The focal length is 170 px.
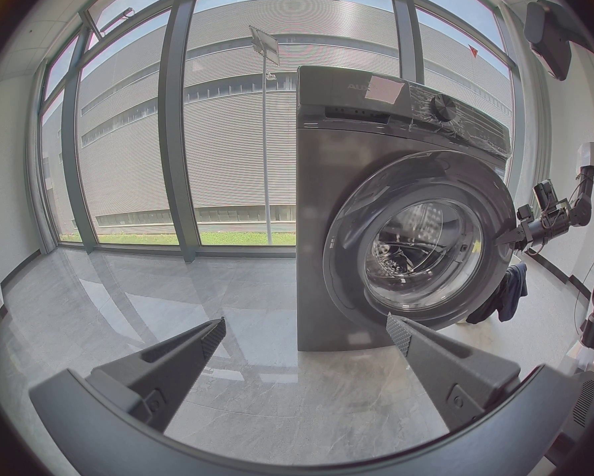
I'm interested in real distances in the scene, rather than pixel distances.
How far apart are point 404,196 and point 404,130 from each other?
0.426 ft

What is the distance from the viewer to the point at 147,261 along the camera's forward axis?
1.147m

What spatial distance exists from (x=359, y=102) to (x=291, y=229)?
3.301 ft

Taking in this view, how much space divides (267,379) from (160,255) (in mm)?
1310

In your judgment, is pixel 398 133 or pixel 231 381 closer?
pixel 398 133

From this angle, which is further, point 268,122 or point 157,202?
point 157,202

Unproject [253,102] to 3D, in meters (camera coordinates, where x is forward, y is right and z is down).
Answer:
(0.846, -0.264, -0.804)

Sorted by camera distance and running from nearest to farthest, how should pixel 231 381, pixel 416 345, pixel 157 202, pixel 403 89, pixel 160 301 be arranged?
pixel 416 345 → pixel 403 89 → pixel 231 381 → pixel 160 301 → pixel 157 202

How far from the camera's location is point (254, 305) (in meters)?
0.827

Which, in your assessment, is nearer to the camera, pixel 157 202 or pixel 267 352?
pixel 267 352

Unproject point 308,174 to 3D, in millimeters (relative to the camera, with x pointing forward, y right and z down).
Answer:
(316, 21, -120)

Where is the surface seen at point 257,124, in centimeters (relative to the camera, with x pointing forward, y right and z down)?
(90.8, -24.3, -67.9)

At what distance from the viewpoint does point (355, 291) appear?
416 mm

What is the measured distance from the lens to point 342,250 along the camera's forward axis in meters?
0.354

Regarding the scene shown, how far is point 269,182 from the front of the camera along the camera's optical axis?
1.071 meters

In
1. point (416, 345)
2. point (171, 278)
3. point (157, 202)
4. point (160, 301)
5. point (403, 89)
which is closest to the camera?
point (416, 345)

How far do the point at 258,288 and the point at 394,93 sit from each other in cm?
98.5

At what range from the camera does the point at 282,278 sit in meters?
1.029

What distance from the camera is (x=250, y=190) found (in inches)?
43.31

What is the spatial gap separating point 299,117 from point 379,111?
0.146m

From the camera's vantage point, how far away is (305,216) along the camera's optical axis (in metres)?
0.354

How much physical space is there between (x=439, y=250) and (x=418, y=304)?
17.0 centimetres

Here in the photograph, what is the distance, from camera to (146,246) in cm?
125.0
